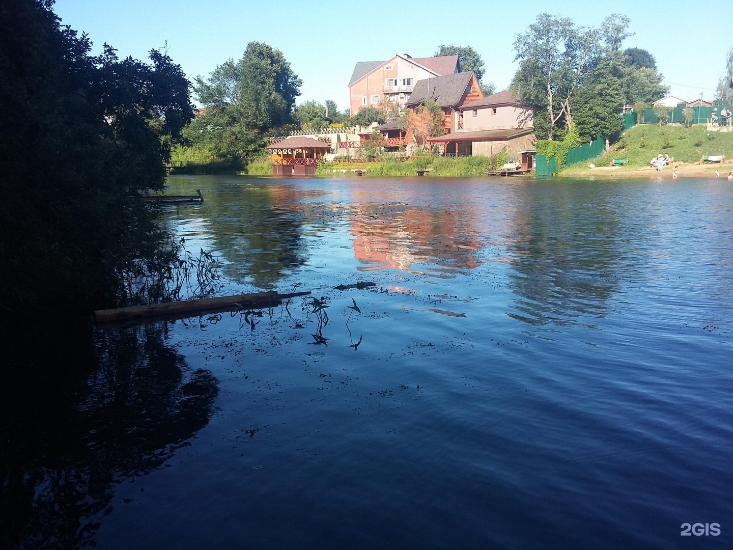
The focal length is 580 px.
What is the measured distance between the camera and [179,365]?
8.62 metres

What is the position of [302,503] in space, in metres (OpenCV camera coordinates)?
(-0.58, 2.06, 5.25)

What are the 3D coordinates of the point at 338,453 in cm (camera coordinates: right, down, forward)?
(-29, 187, 609)

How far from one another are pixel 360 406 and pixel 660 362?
14.8ft

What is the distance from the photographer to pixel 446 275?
47.9ft

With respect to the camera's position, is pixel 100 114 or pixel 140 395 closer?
pixel 140 395

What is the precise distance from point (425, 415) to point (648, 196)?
112 ft

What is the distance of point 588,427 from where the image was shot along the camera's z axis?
21.4 ft

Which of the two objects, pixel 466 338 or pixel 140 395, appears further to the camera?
pixel 466 338

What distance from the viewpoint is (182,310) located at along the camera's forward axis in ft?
35.9

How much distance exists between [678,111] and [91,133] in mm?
78318

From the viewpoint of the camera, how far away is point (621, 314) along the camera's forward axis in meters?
10.9

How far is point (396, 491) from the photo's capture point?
5.40 metres

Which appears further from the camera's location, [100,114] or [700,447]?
[100,114]

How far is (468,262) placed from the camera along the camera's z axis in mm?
16328

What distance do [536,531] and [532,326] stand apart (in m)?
5.70

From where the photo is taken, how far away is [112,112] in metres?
14.4

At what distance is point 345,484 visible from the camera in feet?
18.2

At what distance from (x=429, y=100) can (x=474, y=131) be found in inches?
267

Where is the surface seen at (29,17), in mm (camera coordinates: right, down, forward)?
(-5299, -4057, 9172)

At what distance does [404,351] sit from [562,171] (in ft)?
183

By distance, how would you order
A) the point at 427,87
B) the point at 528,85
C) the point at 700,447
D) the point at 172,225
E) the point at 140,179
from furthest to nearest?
the point at 427,87 > the point at 528,85 > the point at 172,225 > the point at 140,179 > the point at 700,447

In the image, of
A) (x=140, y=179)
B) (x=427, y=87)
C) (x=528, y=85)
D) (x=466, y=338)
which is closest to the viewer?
(x=466, y=338)
